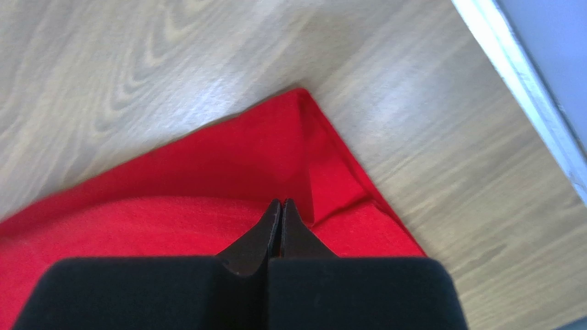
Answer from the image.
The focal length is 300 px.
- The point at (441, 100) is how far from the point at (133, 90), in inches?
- It's about 8.0 in.
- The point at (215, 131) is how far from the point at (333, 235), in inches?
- It's about 4.8 in.
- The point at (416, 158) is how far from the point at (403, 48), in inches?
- It's about 3.0 in.
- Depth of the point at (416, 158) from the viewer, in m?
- Maybe 0.212 m.
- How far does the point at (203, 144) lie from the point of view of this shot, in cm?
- 21.3 cm.
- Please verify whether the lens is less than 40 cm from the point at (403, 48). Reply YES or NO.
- YES.
